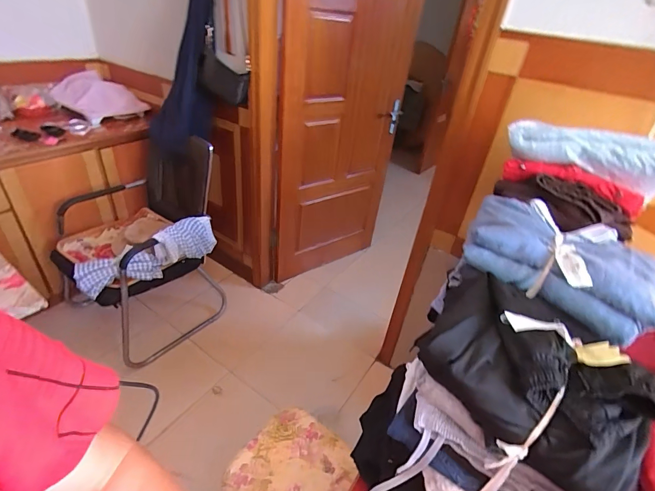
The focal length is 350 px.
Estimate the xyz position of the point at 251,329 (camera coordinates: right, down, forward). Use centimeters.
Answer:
(-40.6, 45.3, 186.7)

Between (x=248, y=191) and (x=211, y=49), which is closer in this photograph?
(x=211, y=49)

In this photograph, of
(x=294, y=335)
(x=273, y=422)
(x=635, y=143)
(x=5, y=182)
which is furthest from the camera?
(x=294, y=335)

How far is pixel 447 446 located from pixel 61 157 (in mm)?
1835

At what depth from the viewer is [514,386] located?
41.9 centimetres

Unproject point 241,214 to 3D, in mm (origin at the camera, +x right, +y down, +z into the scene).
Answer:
(-506, -180, 2052)

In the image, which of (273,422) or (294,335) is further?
(294,335)

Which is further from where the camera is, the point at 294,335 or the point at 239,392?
the point at 294,335

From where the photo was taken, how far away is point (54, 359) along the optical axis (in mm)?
221

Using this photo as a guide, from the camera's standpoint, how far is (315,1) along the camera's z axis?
144.6 centimetres

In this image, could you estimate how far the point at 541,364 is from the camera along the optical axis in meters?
0.41

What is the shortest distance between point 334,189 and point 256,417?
1.30m

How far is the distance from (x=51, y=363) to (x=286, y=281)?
1.98m

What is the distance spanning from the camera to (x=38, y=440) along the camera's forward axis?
217mm

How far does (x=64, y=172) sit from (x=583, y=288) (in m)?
1.92

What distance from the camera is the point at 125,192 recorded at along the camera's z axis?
1713 millimetres

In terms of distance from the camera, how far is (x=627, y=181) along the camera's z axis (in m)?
0.73

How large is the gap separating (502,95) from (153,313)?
5.990ft

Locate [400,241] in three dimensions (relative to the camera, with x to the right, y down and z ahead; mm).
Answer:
(513, -29, 2434)

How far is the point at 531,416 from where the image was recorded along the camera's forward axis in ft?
1.35

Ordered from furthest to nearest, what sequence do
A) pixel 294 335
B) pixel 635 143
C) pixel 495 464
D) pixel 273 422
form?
pixel 294 335, pixel 273 422, pixel 635 143, pixel 495 464

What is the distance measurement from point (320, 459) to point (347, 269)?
1.48 m

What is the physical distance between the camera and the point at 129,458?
33.3 centimetres
